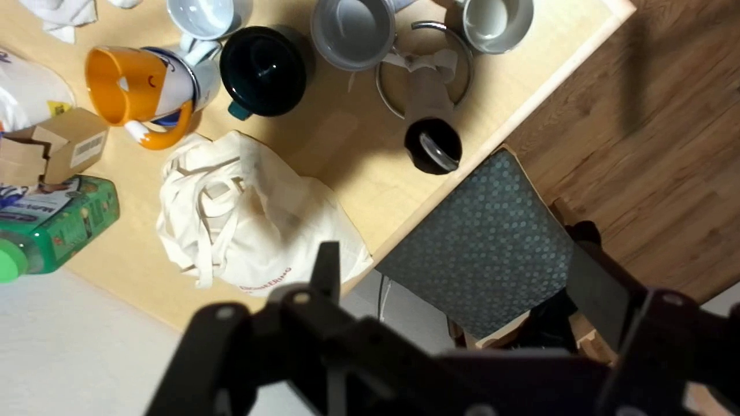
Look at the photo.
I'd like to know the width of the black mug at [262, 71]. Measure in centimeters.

10.2

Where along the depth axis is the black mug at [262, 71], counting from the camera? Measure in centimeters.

53.5

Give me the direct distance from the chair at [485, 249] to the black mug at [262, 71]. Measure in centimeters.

70.3

